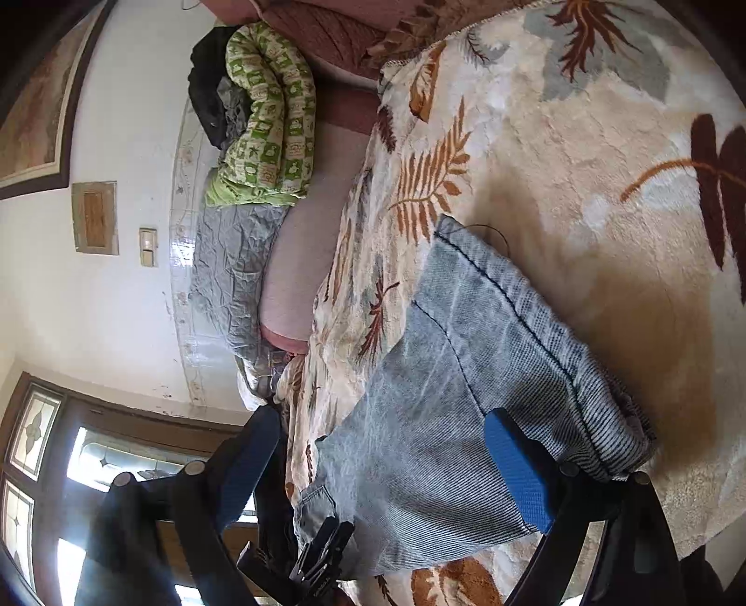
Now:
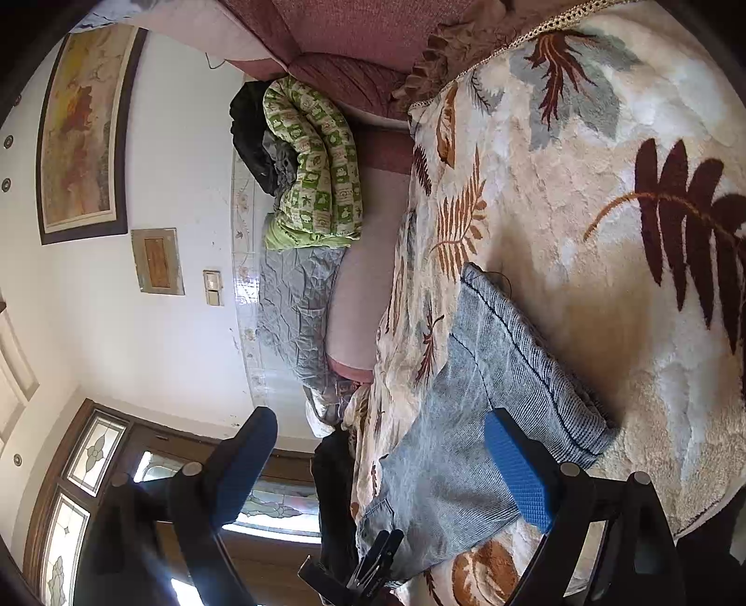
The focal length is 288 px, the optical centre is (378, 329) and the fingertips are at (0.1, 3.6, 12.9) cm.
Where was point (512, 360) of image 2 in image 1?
[511, 338]
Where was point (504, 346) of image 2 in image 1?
[498, 318]
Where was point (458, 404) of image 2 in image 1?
[418, 389]
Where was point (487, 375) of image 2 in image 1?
[466, 356]
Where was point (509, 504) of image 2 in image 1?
[503, 528]
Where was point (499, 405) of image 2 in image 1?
[485, 397]
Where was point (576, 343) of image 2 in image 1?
[609, 328]
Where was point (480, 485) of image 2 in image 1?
[457, 498]
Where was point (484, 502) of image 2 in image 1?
[466, 521]
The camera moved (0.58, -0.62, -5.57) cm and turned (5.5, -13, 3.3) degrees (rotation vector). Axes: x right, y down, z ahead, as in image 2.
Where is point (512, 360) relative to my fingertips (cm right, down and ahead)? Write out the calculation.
Match in image 1: (511, 338)
Lens distortion: small
Corrected for the turn = (511, 338) rotated by (-5.5, 13, -3.3) degrees = (604, 358)
Shift in x = 604 - 512 = 92 px
Pixels from centre = 604 - 378 = 226 px
Depth = (focal length * move right - pixels from centre * move ahead) / shift = (288 * 0.58 - 226 * (-5.57)) / 92 = (167.04 - (-1258.82)) / 92 = 1425.86 / 92 = 15.5 cm
Right of the camera ~ 7.8 cm
Down from the camera ~ 1.8 cm
From the fingertips = (right, down, depth) - fingertips = (7.8, 1.8, 15.5) - (0.1, 3.6, 12.9) = (7.7, -1.8, 2.6) cm
Between the fingers? no
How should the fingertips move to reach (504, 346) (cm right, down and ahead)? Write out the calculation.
Match in image 1: (498, 318)
Lens distortion: small
Corrected for the turn = (498, 318) rotated by (-5.5, 13, -3.3) degrees = (584, 336)
Shift in x = 584 - 504 = 80 px
Pixels from centre = 584 - 378 = 206 px
Depth = (focal length * move right - pixels from centre * move ahead) / shift = (288 * 0.58 - 206 * (-5.57)) / 80 = (167.04 - (-1147.42)) / 80 = 1314.46 / 80 = 16.4 cm
Right of the camera ~ 7.8 cm
Down from the camera ~ 1.1 cm
From the fingertips = (right, down, depth) - fingertips = (7.8, 1.1, 16.4) - (0.1, 3.6, 12.9) = (7.7, -2.5, 3.5) cm
Between the fingers? no
